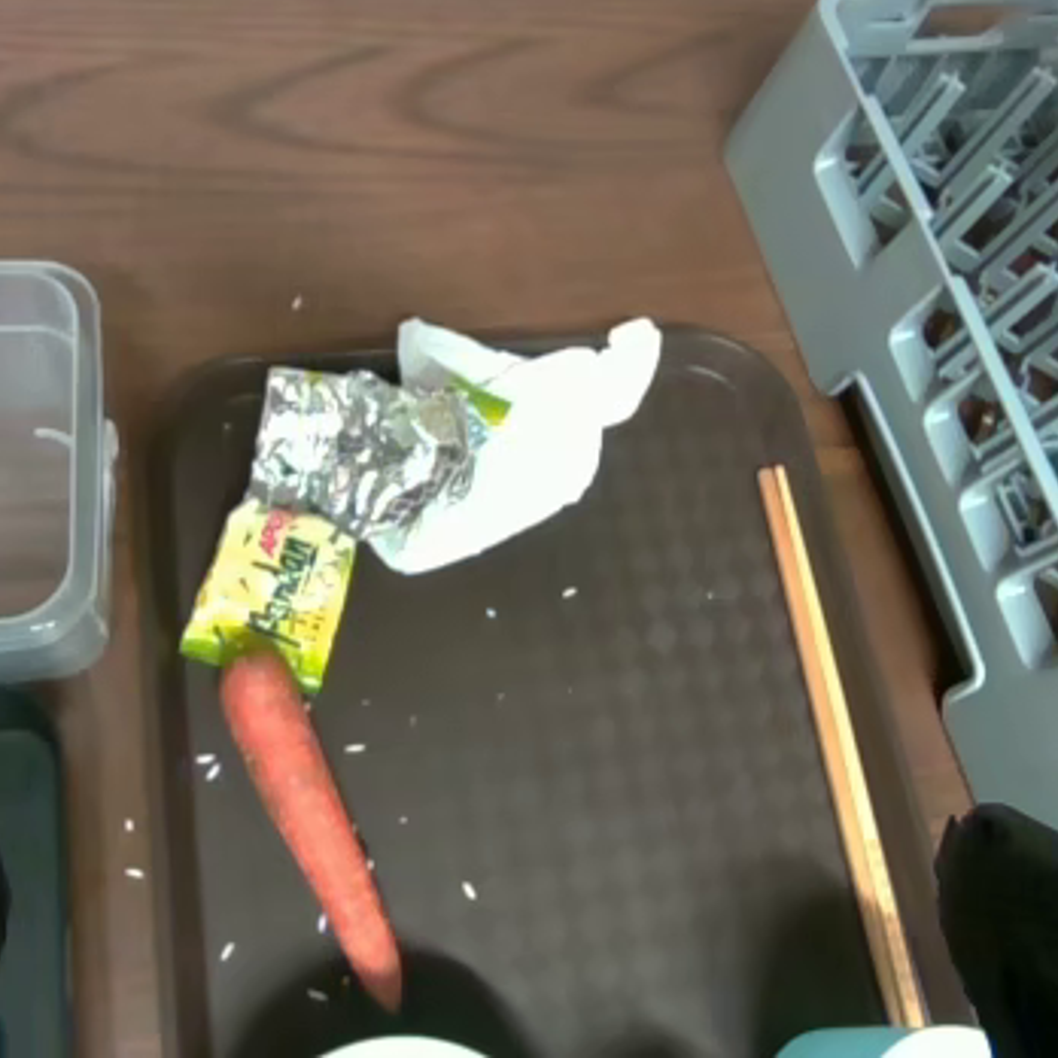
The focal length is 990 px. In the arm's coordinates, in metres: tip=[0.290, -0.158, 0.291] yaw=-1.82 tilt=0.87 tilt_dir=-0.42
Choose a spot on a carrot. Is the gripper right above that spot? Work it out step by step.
Carrot: pixel (269, 722)
Spot straight below the gripper: (315, 910)
Gap right in the picture ≈ -0.022 m
Gap up in the picture ≈ 0.063 m
Picture right, in the arm's axes = (cos(yaw), sin(yaw)) = (cos(-1.82), sin(-1.82)) = (-0.247, -0.969)
Picture up, in the arm's axes = (-sin(yaw), cos(yaw)) = (0.969, -0.247)
Move = gap right × picture right + gap up × picture up = -0.022 × (-0.247, -0.969) + 0.063 × (0.969, -0.247) = (0.066, 0.006) m
New position = tip + move = (0.290, -0.158) + (0.066, 0.006) = (0.356, -0.152) m
Distance to move = √(0.066² + 0.006²) = 0.066 m
Lined up (within 0.02 m)? 0.066 ≥ 0.02, so no
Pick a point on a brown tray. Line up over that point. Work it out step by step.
Brown tray: pixel (585, 779)
Spot straight below the gripper: (315, 910)
Gap right in the picture ≈ 0.104 m
Gap up in the picture ≈ 0.050 m
Picture right, in the arm's axes = (cos(yaw), sin(yaw)) = (cos(-1.82), sin(-1.82)) = (-0.247, -0.969)
Picture up, in the arm's axes = (-sin(yaw), cos(yaw)) = (0.969, -0.247)
Move = gap right × picture right + gap up × picture up = 0.104 × (-0.247, -0.969) + 0.050 × (0.969, -0.247) = (0.023, -0.113) m
New position = tip + move = (0.290, -0.158) + (0.023, -0.113) = (0.313, -0.271) m
Distance to move = √(0.023² + (-0.113)²) = 0.115 m
Lined up to begin with (within 0.02 m)? 0.115 ≥ 0.02, so no
